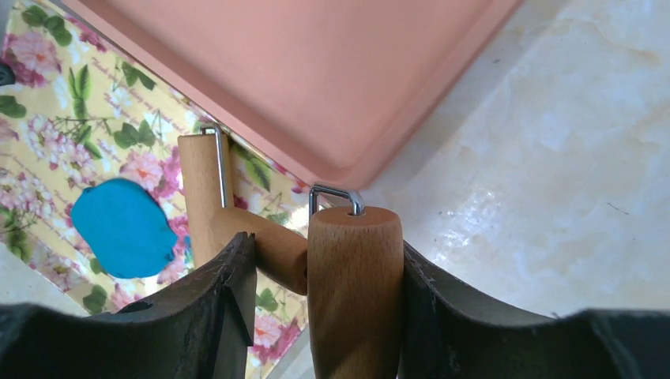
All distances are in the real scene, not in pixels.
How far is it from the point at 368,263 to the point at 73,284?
318 mm

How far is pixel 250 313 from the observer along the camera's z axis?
0.115m

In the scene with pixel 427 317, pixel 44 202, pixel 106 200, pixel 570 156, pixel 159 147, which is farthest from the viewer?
pixel 44 202

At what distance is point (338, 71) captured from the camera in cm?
19.5

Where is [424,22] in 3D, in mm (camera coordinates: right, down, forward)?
(46, -87, 175)

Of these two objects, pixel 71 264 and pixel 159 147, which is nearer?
pixel 159 147

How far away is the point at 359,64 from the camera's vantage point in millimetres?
190

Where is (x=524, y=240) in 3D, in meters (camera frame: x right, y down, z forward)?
(0.112, 0.029, 0.201)

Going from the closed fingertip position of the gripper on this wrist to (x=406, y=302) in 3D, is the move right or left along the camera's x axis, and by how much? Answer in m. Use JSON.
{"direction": "right", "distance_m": 0.026}

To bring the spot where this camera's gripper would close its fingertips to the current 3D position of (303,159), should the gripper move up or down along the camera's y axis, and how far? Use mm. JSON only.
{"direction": "up", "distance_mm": 39}

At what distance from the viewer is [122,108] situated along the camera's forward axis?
0.247 metres

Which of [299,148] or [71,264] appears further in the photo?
[71,264]

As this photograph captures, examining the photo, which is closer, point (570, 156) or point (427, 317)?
point (427, 317)

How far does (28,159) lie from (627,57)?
423mm

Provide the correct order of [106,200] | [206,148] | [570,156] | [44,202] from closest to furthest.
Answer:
[570,156]
[206,148]
[106,200]
[44,202]

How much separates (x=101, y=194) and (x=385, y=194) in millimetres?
222

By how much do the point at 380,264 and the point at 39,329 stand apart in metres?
0.082

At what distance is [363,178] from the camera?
7.45 inches

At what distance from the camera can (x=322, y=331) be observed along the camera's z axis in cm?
11.0

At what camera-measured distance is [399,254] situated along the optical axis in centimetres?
10.9

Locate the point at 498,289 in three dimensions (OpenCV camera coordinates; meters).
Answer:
(0.101, 0.061, 0.211)

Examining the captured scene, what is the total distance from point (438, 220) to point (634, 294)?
0.379ft

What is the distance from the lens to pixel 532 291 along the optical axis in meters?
0.206

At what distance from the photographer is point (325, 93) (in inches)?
7.89

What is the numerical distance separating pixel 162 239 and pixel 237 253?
0.602 ft

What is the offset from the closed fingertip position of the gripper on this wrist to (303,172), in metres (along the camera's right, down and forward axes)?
(-0.014, -0.031, 0.042)

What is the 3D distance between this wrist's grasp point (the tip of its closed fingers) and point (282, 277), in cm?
3.0
